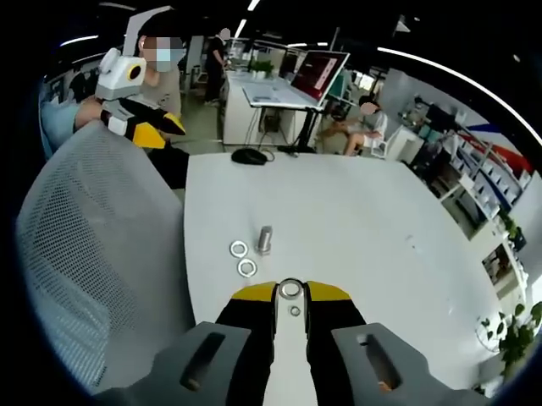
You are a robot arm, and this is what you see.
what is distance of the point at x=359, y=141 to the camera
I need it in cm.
About 201.2 centimetres

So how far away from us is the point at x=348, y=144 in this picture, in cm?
About 206.7 centimetres

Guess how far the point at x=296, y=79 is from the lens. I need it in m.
About 0.729 metres

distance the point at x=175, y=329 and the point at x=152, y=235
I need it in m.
About 0.169 metres

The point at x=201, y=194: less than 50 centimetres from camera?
Yes

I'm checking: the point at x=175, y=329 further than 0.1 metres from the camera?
Yes

